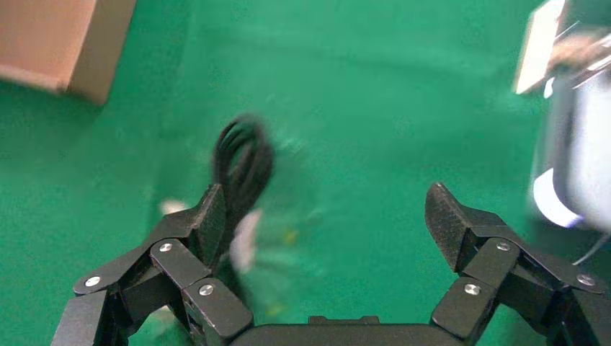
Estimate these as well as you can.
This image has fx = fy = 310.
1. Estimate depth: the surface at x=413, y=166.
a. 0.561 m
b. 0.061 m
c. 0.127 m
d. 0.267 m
d
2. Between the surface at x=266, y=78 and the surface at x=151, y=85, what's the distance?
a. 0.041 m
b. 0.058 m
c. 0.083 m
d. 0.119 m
d
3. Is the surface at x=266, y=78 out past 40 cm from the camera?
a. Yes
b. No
b
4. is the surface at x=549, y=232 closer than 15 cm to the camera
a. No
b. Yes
a
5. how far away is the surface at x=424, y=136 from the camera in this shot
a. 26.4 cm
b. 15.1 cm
a
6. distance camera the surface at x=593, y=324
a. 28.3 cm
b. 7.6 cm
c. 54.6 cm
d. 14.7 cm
b
